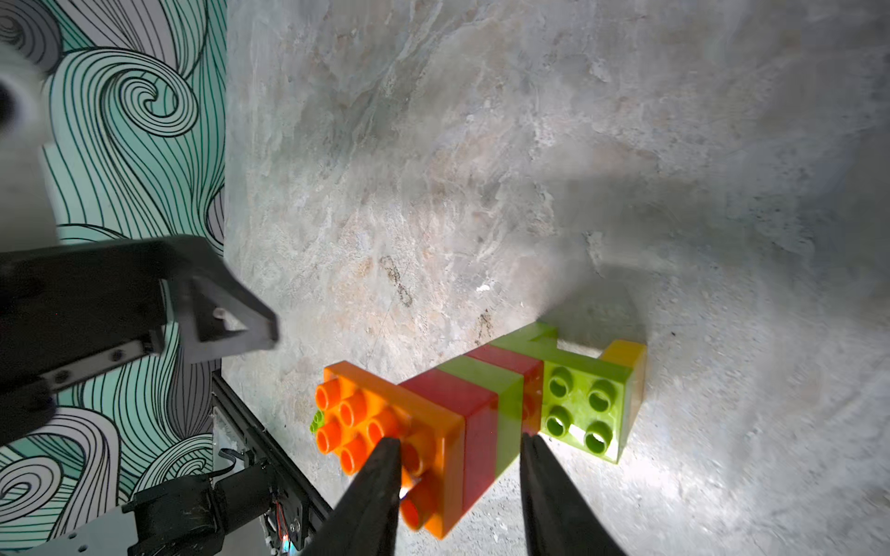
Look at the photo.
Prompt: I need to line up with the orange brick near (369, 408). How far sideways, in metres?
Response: left by 0.029 metres

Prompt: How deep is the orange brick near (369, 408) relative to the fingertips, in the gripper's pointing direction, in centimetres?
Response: around 1.2 centimetres

